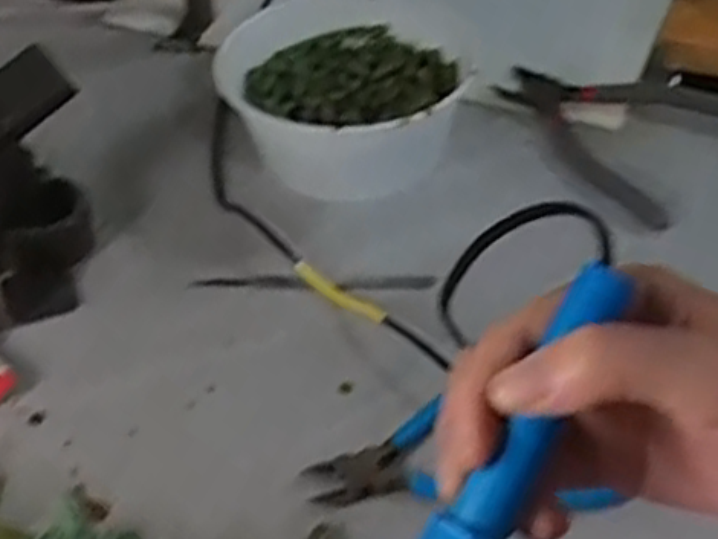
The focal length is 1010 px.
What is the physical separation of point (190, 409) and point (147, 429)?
2.4cm

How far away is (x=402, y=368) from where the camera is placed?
0.546m

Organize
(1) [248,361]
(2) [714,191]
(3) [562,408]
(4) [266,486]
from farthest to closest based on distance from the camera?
(2) [714,191], (1) [248,361], (4) [266,486], (3) [562,408]

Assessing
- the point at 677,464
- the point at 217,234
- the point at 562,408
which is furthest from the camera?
the point at 217,234

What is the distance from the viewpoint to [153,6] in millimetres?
856

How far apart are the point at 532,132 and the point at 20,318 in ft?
1.209

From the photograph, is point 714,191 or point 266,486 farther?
point 714,191

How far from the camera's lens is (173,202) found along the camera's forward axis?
650 millimetres

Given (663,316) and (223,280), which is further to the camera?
(223,280)

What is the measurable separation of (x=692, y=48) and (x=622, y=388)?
593mm

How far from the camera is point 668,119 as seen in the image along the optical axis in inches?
27.86

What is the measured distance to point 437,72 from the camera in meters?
0.698

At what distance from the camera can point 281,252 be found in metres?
0.604

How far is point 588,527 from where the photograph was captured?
435 millimetres

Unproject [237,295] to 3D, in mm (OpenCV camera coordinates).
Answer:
(-72, 15, 595)

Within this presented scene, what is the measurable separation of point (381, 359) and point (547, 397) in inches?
10.83

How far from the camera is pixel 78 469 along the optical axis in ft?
1.679

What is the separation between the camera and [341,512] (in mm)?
480

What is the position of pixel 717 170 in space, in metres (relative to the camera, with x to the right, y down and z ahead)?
(0.241, -0.067, 0.686)

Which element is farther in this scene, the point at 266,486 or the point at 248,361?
the point at 248,361

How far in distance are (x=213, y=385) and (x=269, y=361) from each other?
3.6 cm

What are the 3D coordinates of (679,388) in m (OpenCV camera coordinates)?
(0.087, 0.032, 0.280)

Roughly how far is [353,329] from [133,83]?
333 millimetres
